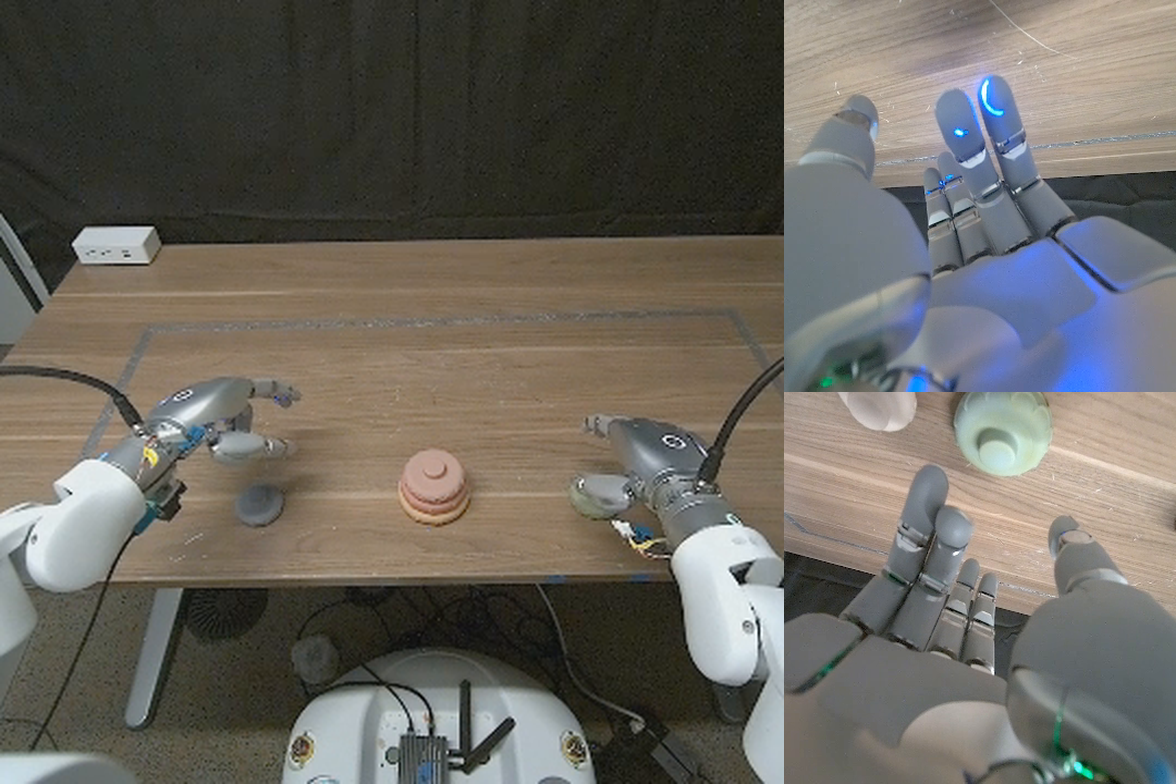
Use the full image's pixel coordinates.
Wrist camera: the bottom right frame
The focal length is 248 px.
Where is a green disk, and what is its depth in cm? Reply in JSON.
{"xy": [1005, 426], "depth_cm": 14.7}
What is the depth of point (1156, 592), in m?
0.38
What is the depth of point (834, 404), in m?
0.19
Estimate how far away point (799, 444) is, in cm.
24.5
